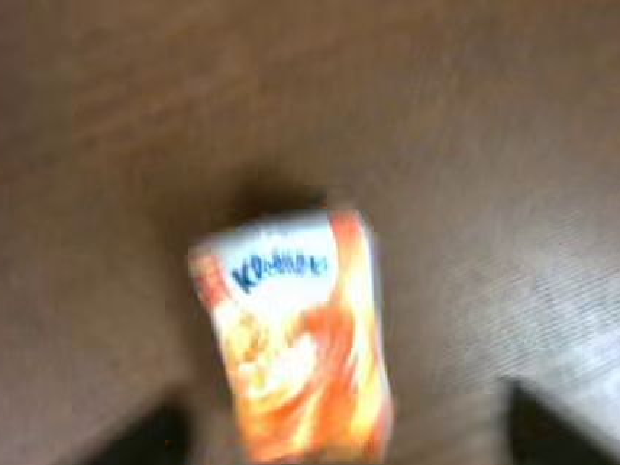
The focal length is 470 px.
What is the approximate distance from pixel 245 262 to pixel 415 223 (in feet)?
0.226

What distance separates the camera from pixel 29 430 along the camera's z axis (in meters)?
0.169

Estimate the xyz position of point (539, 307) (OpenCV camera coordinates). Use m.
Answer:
(0.095, 0.031, 0.187)

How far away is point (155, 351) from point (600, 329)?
0.594 feet

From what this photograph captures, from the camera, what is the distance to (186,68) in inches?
6.38

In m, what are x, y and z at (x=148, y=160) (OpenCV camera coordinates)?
(-0.054, -0.024, 0.164)

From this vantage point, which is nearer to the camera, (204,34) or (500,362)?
(204,34)

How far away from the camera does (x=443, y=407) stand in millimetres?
187

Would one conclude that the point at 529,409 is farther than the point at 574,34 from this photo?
No

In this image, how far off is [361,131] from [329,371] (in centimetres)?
8.5

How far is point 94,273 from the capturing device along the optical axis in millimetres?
166

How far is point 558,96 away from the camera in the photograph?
0.178 m

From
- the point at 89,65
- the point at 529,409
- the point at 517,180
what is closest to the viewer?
the point at 529,409

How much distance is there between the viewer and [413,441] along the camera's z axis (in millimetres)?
187

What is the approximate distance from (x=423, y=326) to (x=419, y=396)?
0.029 metres

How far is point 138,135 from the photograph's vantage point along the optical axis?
163 millimetres

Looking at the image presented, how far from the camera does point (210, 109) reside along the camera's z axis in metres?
0.164

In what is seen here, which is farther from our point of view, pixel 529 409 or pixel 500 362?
pixel 500 362

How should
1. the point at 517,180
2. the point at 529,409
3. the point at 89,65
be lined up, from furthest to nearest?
1. the point at 517,180
2. the point at 89,65
3. the point at 529,409

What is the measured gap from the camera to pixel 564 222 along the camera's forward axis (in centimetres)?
18.4

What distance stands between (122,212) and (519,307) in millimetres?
155

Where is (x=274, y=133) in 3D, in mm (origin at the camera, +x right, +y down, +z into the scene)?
(-12, -34, 168)
